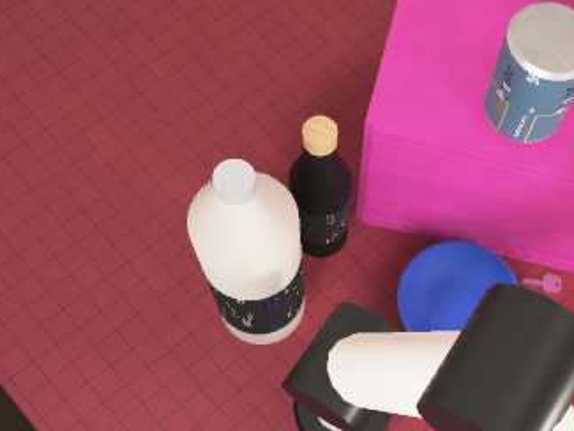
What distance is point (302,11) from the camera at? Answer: 1.043 meters
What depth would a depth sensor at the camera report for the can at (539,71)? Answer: 0.621 meters
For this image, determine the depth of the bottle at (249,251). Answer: 0.654 meters
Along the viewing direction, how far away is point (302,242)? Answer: 0.893 meters
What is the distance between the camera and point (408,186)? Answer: 0.815 meters
